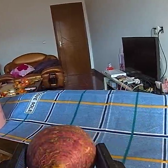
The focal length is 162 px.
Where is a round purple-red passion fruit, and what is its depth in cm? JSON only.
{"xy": [61, 160], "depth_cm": 8.9}
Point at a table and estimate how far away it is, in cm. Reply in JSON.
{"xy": [164, 134], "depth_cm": 29.6}
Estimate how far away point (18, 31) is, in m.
3.899
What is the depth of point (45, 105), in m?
0.491
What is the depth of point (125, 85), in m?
1.694
